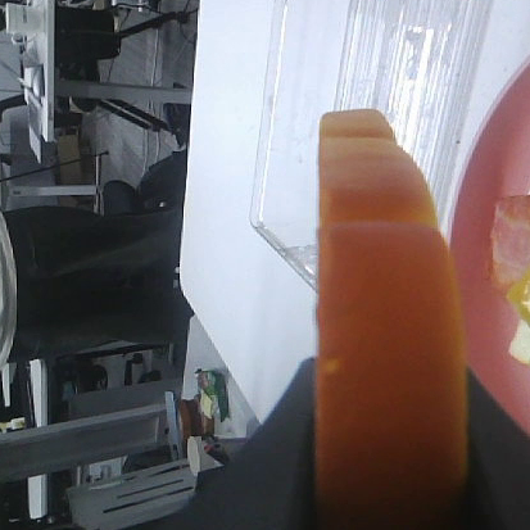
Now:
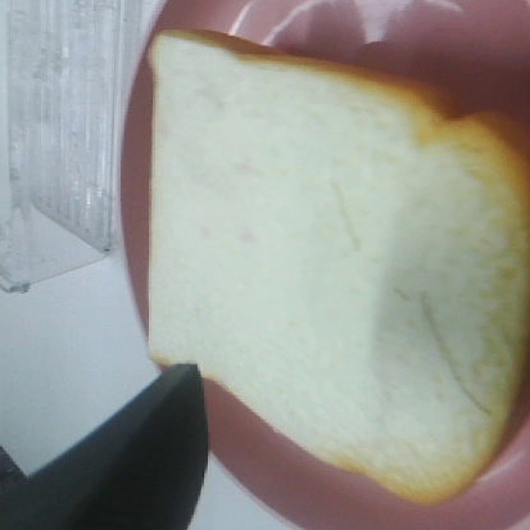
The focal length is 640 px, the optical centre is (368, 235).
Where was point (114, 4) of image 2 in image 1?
[450, 60]
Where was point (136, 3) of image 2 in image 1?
[473, 60]
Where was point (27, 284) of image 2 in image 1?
hidden
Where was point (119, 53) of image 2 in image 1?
[449, 103]
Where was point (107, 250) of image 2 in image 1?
hidden
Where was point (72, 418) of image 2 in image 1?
hidden
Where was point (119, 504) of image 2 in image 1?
on the gripper
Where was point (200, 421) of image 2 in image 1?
on the gripper
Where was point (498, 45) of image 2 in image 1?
out of view
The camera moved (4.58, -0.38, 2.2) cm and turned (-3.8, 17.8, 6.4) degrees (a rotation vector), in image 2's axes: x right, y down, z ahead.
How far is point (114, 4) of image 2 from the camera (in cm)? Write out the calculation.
Same point in image 1: (450, 60)
Lens distortion: small
With the camera's turn undone = (450, 60) rotated by (3.8, -17.8, -6.4) degrees = (226, 13)
Shift in x = 226 - 114 = 112 px
Pixels from centre = 226 - 368 = -142 px
Depth = (focal length * move right - pixels from centre * move ahead) / shift = (640 * 4.58 - (-142) * 2.2) / 112 = (2931.2 - (-312.4)) / 112 = 3243.6 / 112 = 29.0 cm
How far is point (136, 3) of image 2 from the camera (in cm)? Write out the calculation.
Same point in image 1: (473, 60)
Lens distortion: small
With the camera's turn undone = (473, 60) rotated by (3.8, -17.8, -6.4) degrees = (250, 13)
Shift in x = 250 - 136 = 114 px
Pixels from centre = 250 - 368 = -118 px
Depth = (focal length * move right - pixels from centre * move ahead) / shift = (640 * 4.58 - (-118) * 2.2) / 114 = (2931.2 - (-259.6)) / 114 = 3190.8 / 114 = 28.0 cm
